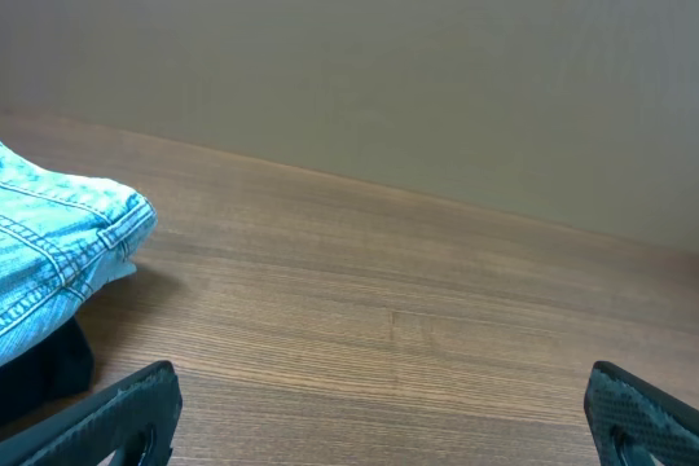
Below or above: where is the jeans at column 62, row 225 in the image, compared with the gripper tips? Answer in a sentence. The jeans at column 62, row 225 appears above the gripper tips in the image.
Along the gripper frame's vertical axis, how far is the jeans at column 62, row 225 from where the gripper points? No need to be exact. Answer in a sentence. It's 37 mm down in the gripper's frame.
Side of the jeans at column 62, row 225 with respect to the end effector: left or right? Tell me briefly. Left for the jeans.
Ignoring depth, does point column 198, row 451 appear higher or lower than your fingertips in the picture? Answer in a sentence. In the picture, point column 198, row 451 appears lower than the fingertips.
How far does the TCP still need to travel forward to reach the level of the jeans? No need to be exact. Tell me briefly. Still 163 mm.
